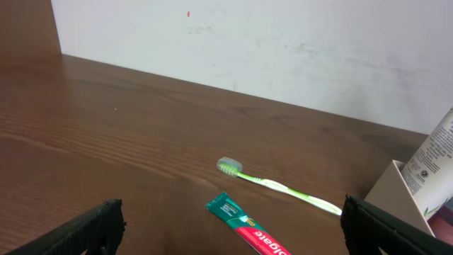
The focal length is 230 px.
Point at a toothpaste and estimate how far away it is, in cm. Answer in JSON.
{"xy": [222, 206], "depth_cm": 29.1}
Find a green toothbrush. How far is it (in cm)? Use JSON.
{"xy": [228, 166], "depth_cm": 35.5}
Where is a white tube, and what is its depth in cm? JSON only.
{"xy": [427, 173], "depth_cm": 24.2}
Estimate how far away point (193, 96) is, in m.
0.559
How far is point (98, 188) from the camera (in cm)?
29.2
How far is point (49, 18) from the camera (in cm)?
59.3
